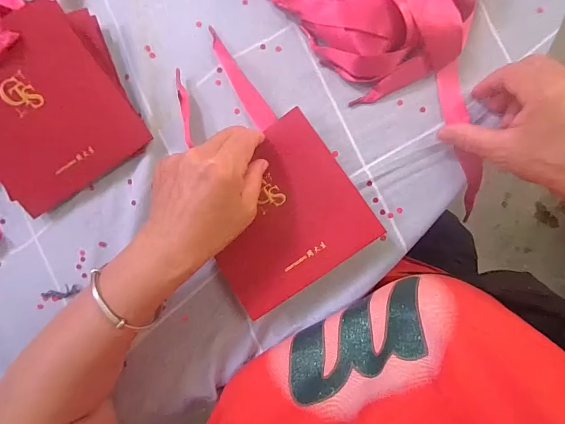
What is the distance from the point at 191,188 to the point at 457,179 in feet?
0.784

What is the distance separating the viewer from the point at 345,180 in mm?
312

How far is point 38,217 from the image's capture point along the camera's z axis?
347 millimetres

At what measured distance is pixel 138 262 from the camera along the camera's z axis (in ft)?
0.863

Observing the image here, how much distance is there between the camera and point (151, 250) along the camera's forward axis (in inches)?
10.27

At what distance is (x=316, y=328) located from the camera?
0.979 ft

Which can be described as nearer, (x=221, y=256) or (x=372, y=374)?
(x=372, y=374)

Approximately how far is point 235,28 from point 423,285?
0.959 feet

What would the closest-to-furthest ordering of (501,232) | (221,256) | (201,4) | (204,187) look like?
(204,187) < (221,256) < (201,4) < (501,232)

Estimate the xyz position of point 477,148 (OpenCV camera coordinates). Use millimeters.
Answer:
(163, -53, 291)

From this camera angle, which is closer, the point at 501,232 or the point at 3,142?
the point at 3,142

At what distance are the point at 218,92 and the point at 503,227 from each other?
1.210 meters

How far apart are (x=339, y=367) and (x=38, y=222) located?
0.315 meters

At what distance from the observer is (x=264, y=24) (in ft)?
1.121

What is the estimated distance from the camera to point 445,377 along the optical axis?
221mm

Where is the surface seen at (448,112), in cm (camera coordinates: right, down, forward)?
(15.5, -9.2, 32.6)

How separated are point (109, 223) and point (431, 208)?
31.1 cm

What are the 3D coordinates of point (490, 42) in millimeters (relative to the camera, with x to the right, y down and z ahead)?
(197, -160, 331)

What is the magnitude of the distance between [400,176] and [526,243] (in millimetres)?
1103

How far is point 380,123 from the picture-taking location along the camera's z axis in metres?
0.335

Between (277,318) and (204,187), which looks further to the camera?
(277,318)

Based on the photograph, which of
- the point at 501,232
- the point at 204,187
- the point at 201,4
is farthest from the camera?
the point at 501,232

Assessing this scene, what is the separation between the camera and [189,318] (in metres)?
0.342
